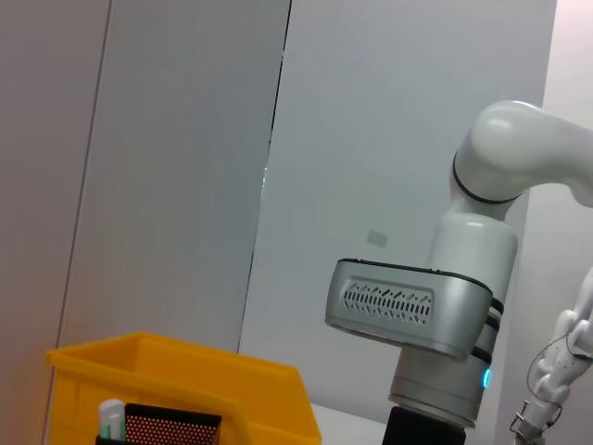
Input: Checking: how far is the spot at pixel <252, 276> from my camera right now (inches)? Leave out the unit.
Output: 36.3
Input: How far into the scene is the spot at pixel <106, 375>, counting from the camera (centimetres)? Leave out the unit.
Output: 46.4
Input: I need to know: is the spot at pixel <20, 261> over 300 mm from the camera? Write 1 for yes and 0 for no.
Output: 1
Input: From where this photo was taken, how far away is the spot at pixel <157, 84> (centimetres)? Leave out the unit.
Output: 63.6
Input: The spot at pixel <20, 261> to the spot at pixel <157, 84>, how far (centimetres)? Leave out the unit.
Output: 25.3
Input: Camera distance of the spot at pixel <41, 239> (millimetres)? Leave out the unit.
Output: 508
